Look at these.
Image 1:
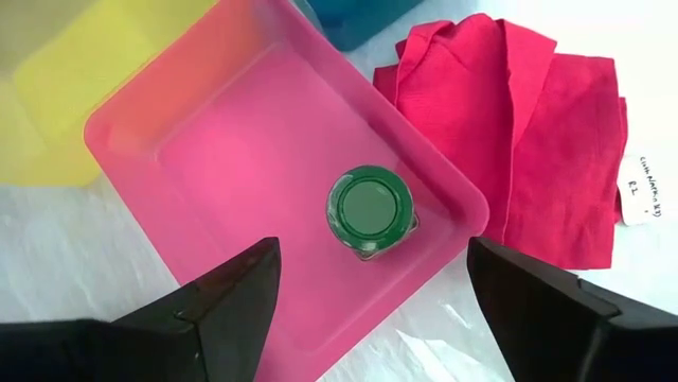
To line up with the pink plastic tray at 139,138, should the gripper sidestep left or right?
Left.

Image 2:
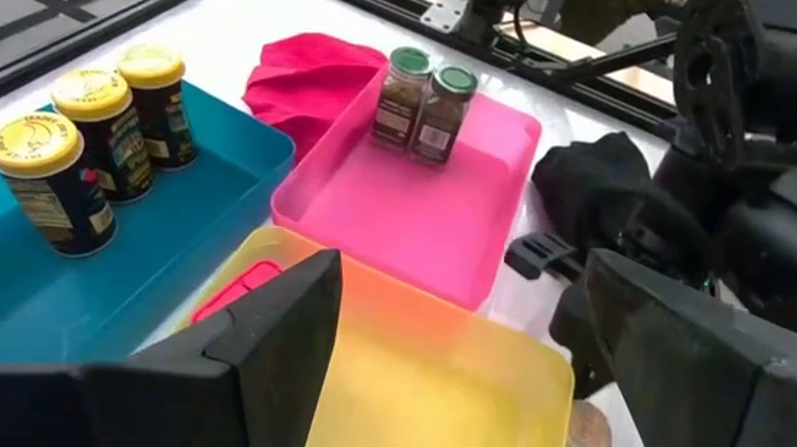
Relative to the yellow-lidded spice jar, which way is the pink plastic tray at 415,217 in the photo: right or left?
Right.

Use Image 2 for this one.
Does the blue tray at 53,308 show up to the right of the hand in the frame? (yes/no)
No.

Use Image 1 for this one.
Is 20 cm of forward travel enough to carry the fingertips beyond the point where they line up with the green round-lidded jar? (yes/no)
Yes.

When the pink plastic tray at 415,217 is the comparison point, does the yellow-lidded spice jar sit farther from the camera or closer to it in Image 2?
Closer.

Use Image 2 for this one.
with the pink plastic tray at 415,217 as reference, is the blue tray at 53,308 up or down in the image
Down.

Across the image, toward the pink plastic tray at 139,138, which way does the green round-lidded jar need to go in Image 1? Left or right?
Left.

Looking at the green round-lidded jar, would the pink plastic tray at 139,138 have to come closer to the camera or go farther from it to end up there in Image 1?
Closer.

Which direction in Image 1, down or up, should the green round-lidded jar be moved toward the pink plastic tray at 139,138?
Up.

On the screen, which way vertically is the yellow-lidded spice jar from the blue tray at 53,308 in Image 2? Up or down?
Up.

